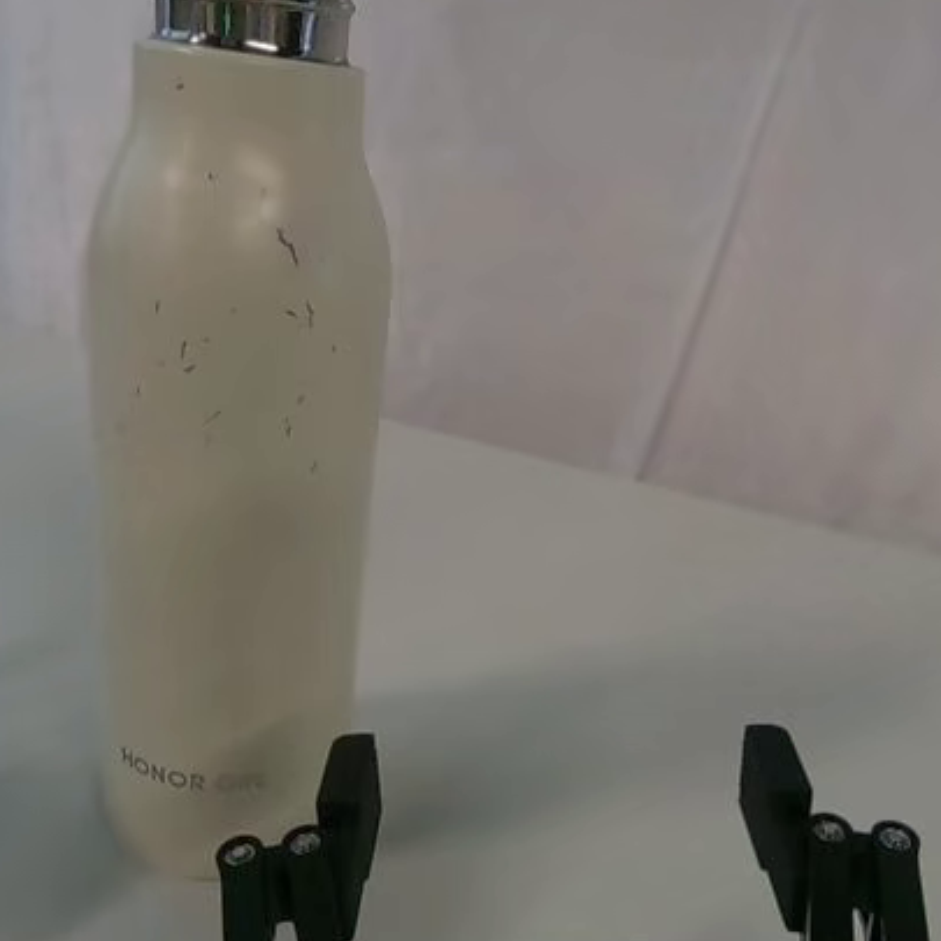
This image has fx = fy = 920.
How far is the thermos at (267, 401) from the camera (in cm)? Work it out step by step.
Physical size ≈ 6.3 cm
Edges: (90, 391), (380, 408)
Size in pixels = √((380 − 90)² + (408 − 391)²) = 290 px
Depth = focal length × physical size ÷ size in pixels = 920 × 6.3 ÷ 290 = 20.0 cm
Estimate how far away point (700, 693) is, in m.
0.352
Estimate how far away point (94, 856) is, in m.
0.243
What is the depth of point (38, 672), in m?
0.306
